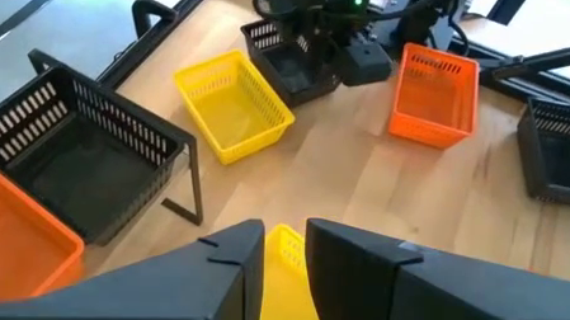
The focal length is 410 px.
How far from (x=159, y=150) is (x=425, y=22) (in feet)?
1.745

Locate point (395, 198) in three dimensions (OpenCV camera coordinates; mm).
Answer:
(154, 55, 597)

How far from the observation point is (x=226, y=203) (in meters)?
0.548

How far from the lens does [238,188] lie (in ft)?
1.854

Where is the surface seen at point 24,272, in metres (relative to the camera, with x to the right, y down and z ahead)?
(-0.210, 0.091, 0.308)

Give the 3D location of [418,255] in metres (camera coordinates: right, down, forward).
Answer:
(0.021, 0.015, 0.068)

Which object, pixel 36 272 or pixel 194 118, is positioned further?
pixel 194 118

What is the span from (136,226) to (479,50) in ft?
2.204

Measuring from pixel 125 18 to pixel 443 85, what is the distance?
178.5 centimetres

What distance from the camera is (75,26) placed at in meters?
1.942

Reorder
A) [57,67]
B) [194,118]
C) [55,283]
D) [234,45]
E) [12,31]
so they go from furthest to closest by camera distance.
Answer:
[12,31]
[234,45]
[194,118]
[57,67]
[55,283]

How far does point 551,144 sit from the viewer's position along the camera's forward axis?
2.314 ft

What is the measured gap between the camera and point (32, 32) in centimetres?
187.7

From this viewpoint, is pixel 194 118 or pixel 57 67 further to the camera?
pixel 194 118

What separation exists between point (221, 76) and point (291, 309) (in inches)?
14.26

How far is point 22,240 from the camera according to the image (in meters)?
0.319

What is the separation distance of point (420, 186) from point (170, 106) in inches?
15.49

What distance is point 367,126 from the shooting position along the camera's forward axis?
668mm

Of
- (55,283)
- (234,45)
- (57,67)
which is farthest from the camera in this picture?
(234,45)

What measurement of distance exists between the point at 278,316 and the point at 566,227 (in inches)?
17.30

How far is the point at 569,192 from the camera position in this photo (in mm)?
589

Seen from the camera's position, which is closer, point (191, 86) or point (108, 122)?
point (108, 122)

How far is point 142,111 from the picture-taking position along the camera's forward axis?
1.193 ft
